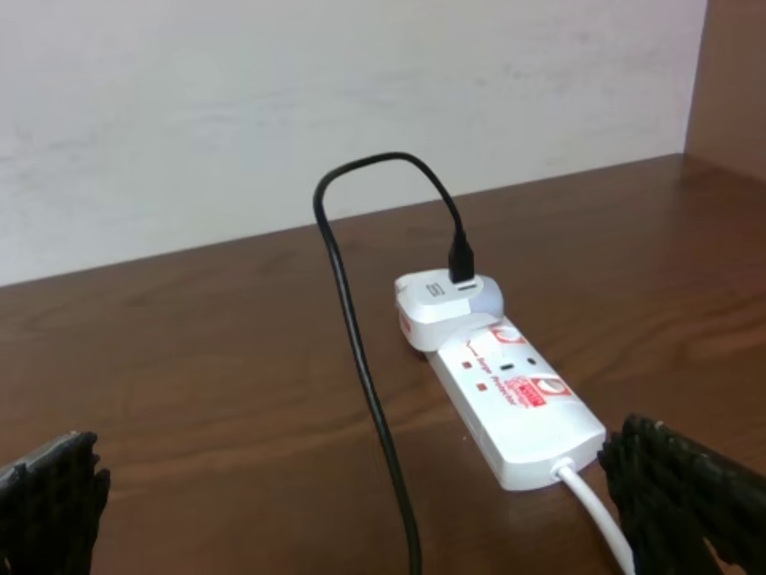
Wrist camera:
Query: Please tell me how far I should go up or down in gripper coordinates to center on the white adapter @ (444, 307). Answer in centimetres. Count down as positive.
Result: 8.3
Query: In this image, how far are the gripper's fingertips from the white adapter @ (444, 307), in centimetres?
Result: 25.6
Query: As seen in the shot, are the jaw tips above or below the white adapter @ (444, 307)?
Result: below
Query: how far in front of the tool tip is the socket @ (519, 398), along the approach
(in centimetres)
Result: 17.7
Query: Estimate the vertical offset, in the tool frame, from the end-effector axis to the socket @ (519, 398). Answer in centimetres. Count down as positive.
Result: 11.5
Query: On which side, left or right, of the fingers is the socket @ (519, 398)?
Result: right
